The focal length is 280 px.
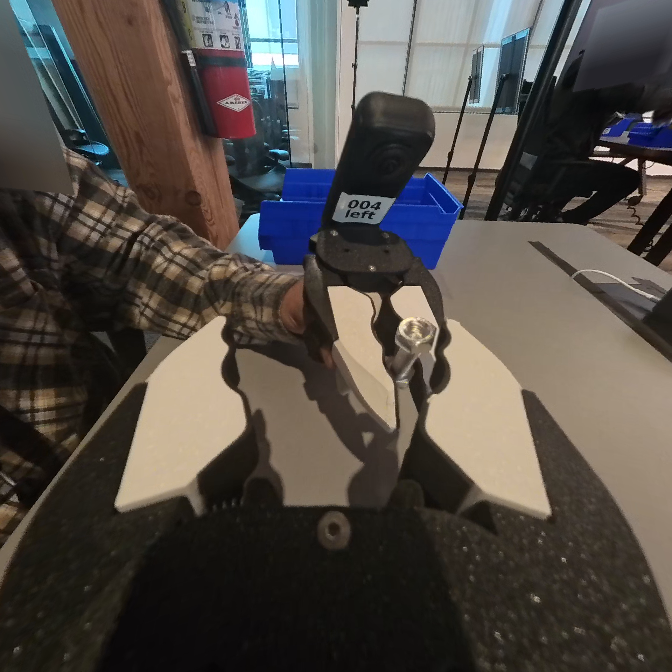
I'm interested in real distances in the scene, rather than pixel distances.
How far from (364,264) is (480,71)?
277.4 cm

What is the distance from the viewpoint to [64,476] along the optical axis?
60mm

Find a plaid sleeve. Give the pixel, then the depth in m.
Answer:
[145,272], 0.324 m

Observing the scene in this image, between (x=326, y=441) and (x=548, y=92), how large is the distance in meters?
2.36

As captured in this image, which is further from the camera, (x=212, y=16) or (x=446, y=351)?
(x=212, y=16)

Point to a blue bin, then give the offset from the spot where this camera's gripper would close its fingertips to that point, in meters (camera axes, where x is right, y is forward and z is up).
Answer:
(287,225), offset (-0.071, 0.268, 0.152)

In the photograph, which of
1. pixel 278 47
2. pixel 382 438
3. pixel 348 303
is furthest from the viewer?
pixel 278 47

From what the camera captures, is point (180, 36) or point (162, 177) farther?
point (162, 177)

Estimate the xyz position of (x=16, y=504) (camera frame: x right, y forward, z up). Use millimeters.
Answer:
(-255, 225, -135)

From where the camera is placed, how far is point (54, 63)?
9.082 feet

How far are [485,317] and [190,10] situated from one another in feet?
2.31

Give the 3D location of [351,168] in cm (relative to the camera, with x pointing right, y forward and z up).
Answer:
(0.9, 16.5, 9.8)

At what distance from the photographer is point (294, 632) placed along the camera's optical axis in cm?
3.9

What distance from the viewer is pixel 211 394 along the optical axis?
0.267ft

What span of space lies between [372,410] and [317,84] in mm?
4871

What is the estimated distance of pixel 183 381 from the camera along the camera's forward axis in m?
0.09

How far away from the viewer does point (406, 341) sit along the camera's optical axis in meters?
0.13

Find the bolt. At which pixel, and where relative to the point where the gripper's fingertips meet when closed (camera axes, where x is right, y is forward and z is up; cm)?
(414,338), offset (3.7, -1.1, -1.0)

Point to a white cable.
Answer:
[618,280]

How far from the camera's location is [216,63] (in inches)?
20.88

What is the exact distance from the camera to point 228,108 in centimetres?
57.8
